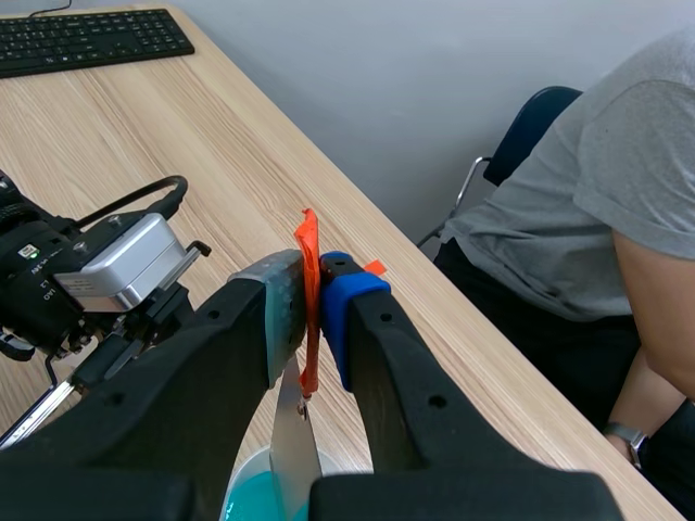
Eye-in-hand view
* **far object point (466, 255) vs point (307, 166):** point (466, 255)
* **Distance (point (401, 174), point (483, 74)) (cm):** 30
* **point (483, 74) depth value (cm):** 85
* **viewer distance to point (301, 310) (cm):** 12
